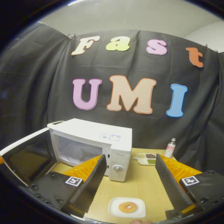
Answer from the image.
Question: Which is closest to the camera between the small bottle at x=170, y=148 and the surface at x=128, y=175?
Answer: the surface at x=128, y=175

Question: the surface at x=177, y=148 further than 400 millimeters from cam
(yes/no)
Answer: yes

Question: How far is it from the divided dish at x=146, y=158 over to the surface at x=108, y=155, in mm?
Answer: 377 millimeters

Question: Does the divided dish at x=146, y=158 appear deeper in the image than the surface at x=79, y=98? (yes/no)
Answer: no

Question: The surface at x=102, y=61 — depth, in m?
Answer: 0.763 meters

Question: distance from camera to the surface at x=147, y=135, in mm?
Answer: 769 millimeters

